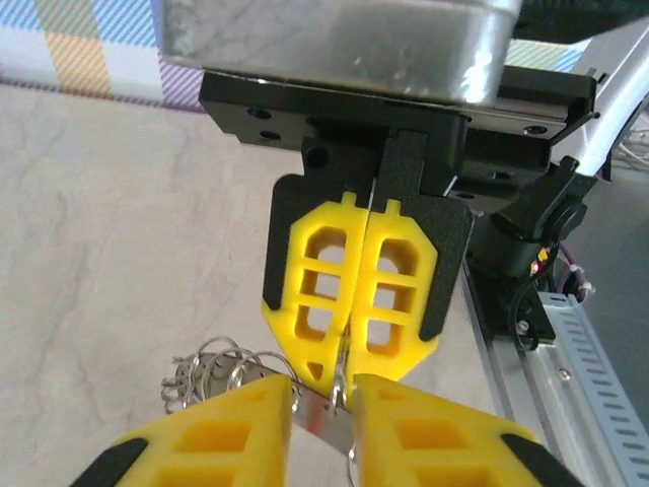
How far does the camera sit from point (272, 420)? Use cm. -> roughly 7 centimetres
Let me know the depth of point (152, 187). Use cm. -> roughly 48 centimetres
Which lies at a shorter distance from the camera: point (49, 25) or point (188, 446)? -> point (188, 446)
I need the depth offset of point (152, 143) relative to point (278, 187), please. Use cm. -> roughly 45 centimetres
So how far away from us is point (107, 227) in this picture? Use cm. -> roughly 42 centimetres
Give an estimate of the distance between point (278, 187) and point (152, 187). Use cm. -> roughly 43 centimetres
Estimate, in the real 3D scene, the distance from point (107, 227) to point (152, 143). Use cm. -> roughly 18 centimetres
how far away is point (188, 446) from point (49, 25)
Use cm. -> roughly 77 centimetres
